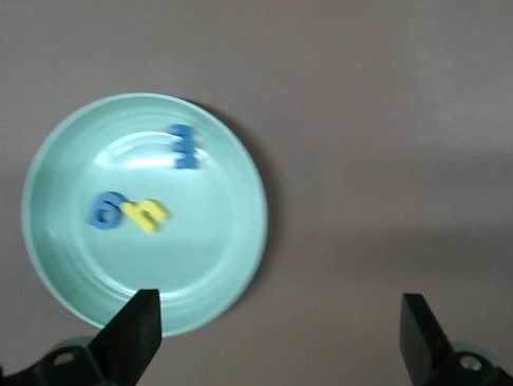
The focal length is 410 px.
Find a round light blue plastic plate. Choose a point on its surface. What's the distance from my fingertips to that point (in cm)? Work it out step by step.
Where the fingertips would meet: pixel (281, 312), depth ≈ 16.4 cm
Round light blue plastic plate: pixel (202, 256), depth ≈ 35.0 cm
Ahead = object depth - fingertip depth = 35.0 - 16.4 = 18.6 cm
Right of the fingertips ≈ -8.0 cm
Down from the fingertips ≈ 2.2 cm
Total distance = sqrt(ahead^2 + right^2 + down^2) = sqrt(18.6^2 + (-8.0)^2 + 2.2^2) = 20.4 cm
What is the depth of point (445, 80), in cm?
34.7
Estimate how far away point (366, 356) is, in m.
0.355
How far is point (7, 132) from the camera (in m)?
0.358
